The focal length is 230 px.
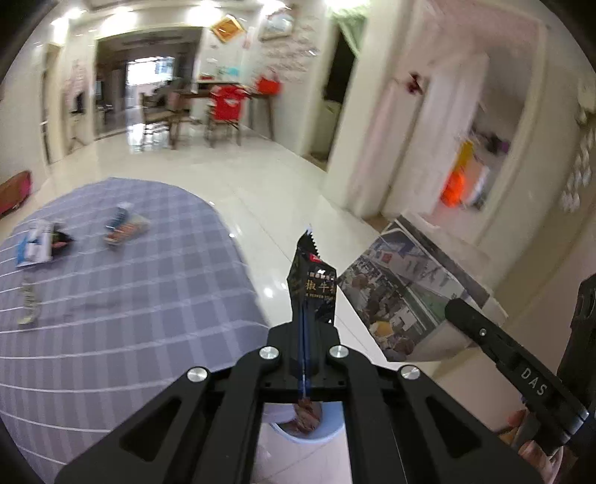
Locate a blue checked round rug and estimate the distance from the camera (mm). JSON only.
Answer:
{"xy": [130, 298], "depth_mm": 166}

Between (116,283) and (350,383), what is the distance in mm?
224

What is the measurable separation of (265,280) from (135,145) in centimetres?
289.1

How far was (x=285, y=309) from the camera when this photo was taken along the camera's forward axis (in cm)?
100.6

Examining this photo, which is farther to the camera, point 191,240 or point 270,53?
point 270,53

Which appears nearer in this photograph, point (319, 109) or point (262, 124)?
point (319, 109)

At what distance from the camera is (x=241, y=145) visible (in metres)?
2.68

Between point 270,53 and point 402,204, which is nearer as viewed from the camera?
point 402,204

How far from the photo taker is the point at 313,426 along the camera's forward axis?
58.5 centimetres

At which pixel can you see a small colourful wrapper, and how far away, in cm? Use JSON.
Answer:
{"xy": [123, 226], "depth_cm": 22.7}

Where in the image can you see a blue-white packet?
[35,247]

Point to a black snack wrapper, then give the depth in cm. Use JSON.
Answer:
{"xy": [312, 282], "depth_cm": 12.3}

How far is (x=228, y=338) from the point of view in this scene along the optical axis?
17.1 cm

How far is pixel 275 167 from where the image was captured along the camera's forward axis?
7.475 feet

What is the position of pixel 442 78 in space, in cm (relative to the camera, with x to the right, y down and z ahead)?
(108.7, -129.3, 110.3)

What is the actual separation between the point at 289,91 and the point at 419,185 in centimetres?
199.3

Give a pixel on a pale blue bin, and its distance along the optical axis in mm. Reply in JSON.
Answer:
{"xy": [327, 428], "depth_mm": 535}

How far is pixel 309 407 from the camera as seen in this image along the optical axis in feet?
2.11

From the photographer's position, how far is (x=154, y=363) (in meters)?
0.13

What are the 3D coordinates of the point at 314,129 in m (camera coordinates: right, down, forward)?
(0.191, -1.490, 2.551)

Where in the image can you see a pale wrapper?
[28,303]

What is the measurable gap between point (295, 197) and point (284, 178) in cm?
37.0

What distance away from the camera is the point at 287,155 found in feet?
8.68
